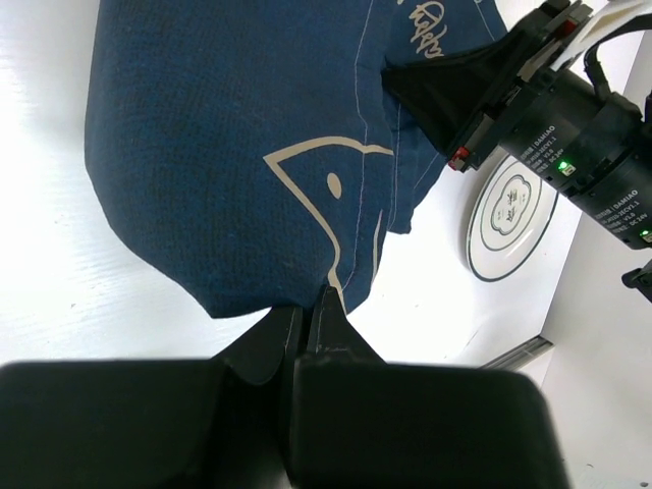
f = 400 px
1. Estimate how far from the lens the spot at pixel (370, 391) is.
about 0.032 m
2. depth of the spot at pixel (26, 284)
about 0.223 m
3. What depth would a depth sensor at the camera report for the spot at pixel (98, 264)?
about 0.241 m
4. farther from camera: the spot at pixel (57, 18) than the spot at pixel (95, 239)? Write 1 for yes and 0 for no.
0
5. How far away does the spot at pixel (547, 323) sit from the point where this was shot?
about 0.776 m
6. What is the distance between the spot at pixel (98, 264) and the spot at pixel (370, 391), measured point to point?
about 0.252 m
